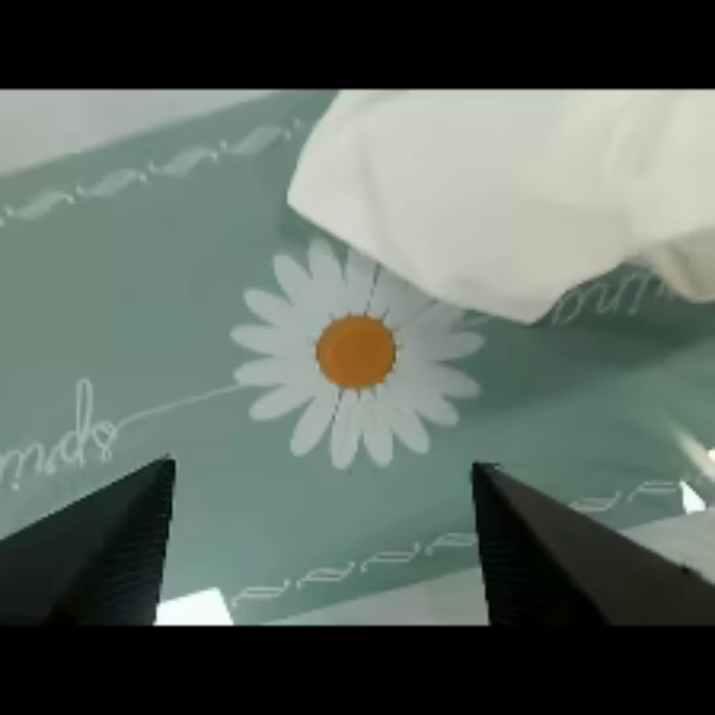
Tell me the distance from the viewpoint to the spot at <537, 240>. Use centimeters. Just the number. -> 36.0
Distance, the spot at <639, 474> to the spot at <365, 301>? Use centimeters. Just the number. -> 16.3
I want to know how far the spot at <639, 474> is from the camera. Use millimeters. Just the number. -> 382
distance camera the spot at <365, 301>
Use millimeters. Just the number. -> 363
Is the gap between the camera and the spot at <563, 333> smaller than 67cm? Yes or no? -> Yes
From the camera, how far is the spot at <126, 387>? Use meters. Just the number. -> 0.368
